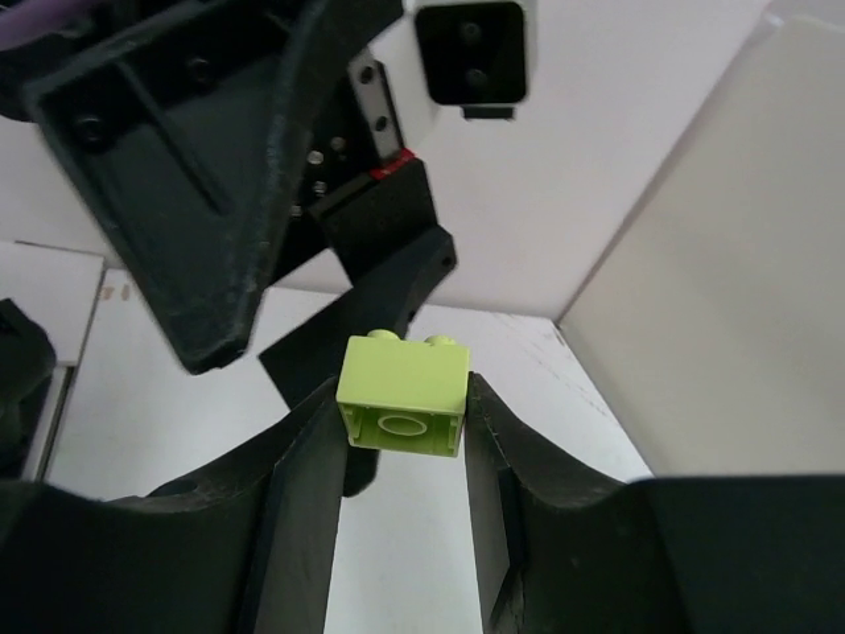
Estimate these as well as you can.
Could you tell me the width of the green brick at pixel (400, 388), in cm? 3.1cm
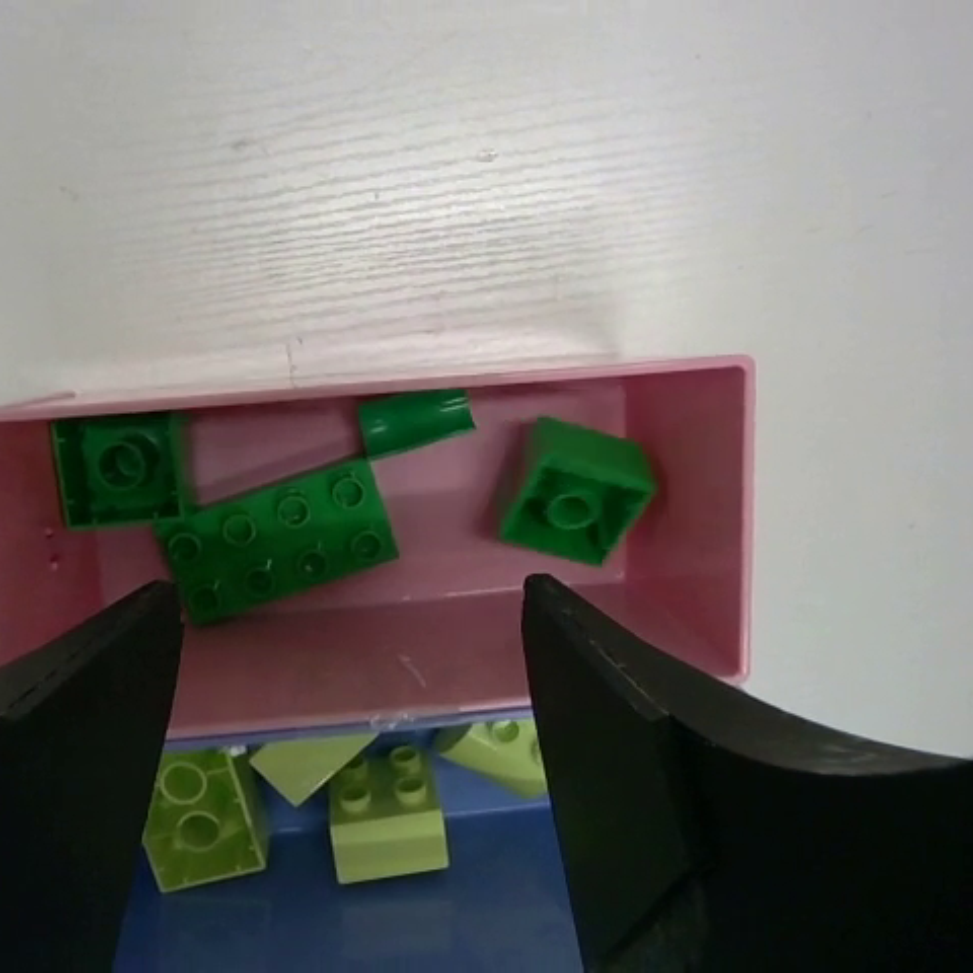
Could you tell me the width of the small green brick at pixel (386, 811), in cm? 3.0cm
